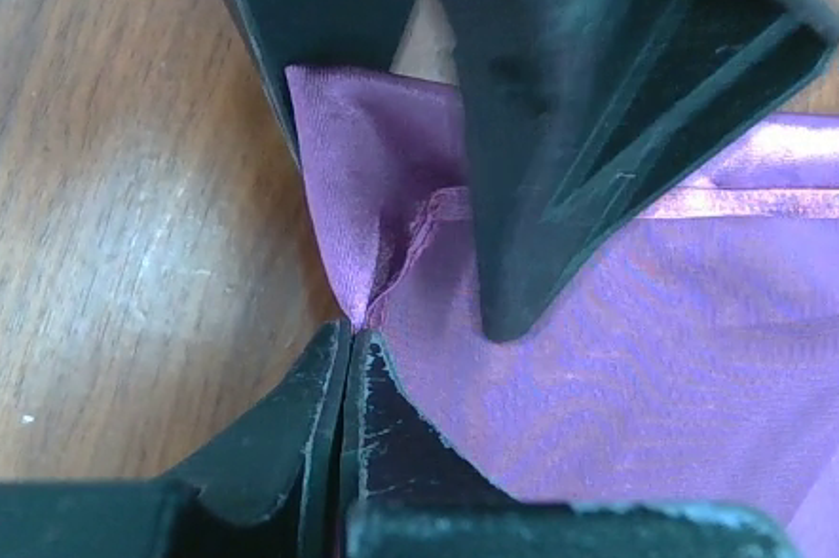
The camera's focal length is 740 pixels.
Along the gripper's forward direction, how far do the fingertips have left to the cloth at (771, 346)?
Roughly 3.2cm.
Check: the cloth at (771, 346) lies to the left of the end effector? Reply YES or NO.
NO
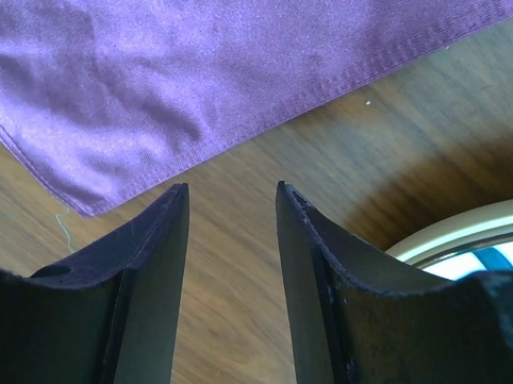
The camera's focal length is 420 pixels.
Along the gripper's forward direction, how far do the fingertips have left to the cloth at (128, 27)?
Roughly 5.8cm.
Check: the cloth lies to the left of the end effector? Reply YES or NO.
YES
